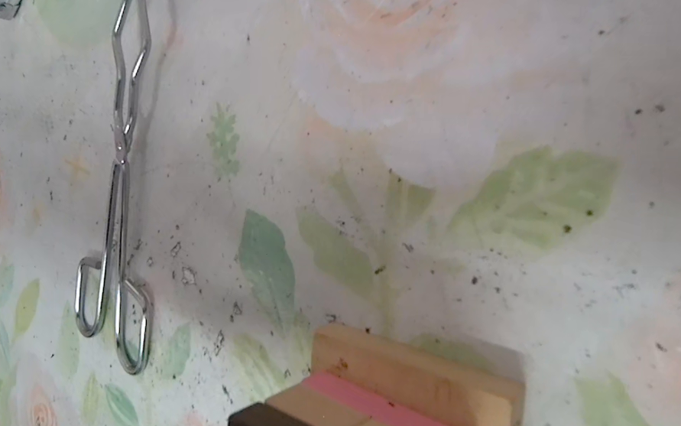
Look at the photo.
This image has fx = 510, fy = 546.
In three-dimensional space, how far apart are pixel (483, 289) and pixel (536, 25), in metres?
That's roughly 0.081 m.
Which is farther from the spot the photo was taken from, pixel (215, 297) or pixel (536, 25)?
Probably pixel (215, 297).
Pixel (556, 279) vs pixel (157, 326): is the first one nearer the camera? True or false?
True
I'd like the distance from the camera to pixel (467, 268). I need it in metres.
The camera is 0.178 m from pixel (467, 268).
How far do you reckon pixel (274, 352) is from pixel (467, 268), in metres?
approx 0.098 m
